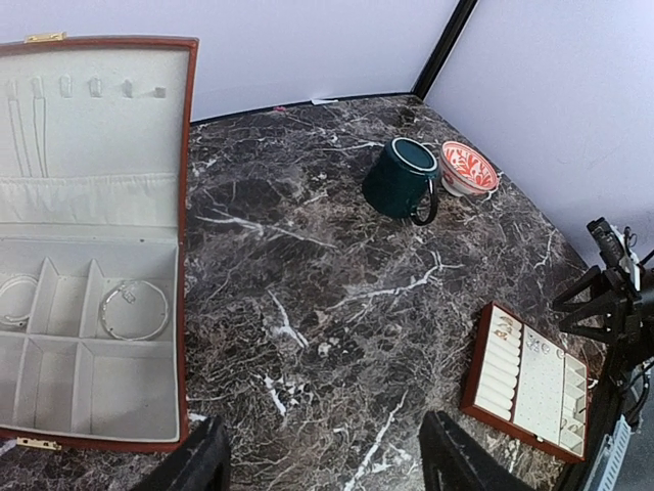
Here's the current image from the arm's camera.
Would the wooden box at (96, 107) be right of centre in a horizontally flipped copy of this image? yes
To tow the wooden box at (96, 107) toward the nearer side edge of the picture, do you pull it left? yes
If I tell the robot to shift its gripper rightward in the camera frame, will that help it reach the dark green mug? yes
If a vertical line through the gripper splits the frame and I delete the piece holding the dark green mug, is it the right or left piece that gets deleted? right
